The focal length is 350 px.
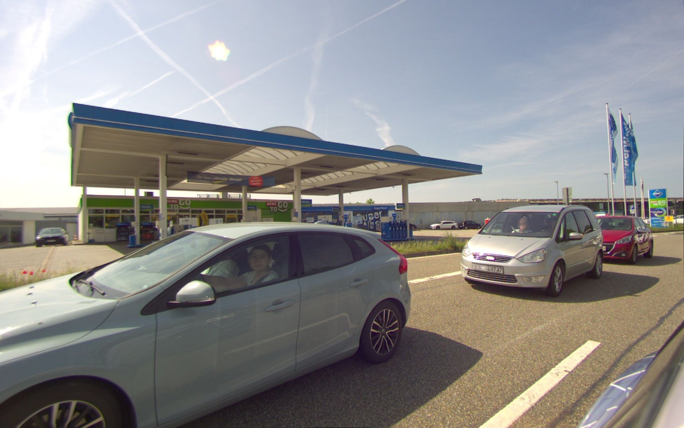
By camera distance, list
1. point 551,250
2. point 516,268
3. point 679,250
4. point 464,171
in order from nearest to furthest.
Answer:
point 516,268 → point 551,250 → point 679,250 → point 464,171

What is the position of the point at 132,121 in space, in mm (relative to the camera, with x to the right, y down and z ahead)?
(-7740, -3214, 13368)

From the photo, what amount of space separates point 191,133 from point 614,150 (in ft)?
102

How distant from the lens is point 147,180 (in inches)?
1074

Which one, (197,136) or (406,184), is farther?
(406,184)

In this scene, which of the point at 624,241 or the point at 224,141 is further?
the point at 224,141

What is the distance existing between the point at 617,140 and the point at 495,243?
29.9m

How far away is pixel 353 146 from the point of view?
19.9 metres

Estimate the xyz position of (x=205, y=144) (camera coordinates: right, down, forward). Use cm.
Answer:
(-610, -290, 1638)

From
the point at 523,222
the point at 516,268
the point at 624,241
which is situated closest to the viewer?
the point at 516,268

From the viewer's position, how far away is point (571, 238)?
22.9 feet

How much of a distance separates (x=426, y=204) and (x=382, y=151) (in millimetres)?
42456

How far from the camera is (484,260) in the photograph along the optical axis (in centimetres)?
674

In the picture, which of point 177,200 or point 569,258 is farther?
point 177,200

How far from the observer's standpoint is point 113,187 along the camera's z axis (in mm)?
30886

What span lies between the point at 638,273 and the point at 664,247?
970 cm

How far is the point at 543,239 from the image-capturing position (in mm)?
6633

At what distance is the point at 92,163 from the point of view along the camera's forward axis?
20.0 meters

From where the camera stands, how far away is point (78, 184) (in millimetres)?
28011

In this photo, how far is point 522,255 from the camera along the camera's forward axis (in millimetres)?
6438

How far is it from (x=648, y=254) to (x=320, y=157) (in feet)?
48.2

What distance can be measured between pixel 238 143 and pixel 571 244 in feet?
43.4

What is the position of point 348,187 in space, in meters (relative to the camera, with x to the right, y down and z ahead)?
(1.14, -2.26, 36.52)
